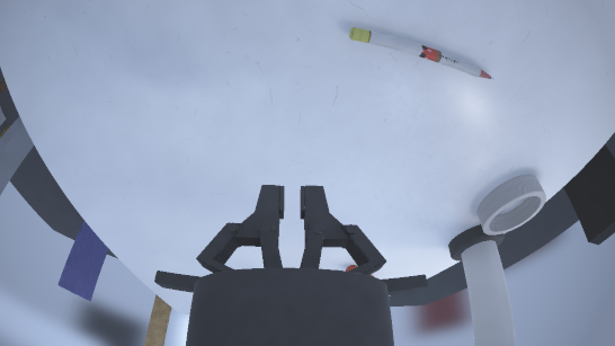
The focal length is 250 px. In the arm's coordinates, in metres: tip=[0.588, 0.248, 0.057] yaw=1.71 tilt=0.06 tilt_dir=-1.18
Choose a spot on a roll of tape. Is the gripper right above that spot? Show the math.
Roll of tape: at (507, 197)
Going straight down, the gripper lands at: (298, 119)
Offset right in the image ≈ 0.223 m
Offset up in the image ≈ -0.053 m
Image right, in the arm's axes = (cos(yaw), sin(yaw)) = (cos(1.71), sin(1.71)) = (-0.139, 0.990)
Image up, in the arm's axes = (-sin(yaw), cos(yaw)) = (-0.990, -0.139)
Move = offset right × image right + offset up × image up = 0.223 × (-0.139, 0.990) + (-0.053) × (-0.990, -0.139) = (0.021, 0.228) m
Target = tip + move = (0.588, 0.248) + (0.021, 0.228) = (0.609, 0.476) m
Distance to move = √(0.021² + 0.228²) = 0.229 m
Lined up (within 0.02 m)? 0.229 ≥ 0.02, so no
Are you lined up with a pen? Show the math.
Pen: at (417, 51)
Going straight down, the gripper lands at: (298, 119)
Offset right in the image ≈ 0.066 m
Offset up in the image ≈ 0.062 m
Image right, in the arm's axes = (cos(yaw), sin(yaw)) = (cos(1.71), sin(1.71)) = (-0.139, 0.990)
Image up, in the arm's axes = (-sin(yaw), cos(yaw)) = (-0.990, -0.139)
Move = offset right × image right + offset up × image up = 0.066 × (-0.139, 0.990) + 0.062 × (-0.990, -0.139) = (-0.071, 0.057) m
Target = tip + move = (0.588, 0.248) + (-0.071, 0.057) = (0.517, 0.305) m
Distance to move = √((-0.071)² + 0.057²) = 0.091 m
Lined up (within 0.02 m)? 0.091 ≥ 0.02, so no
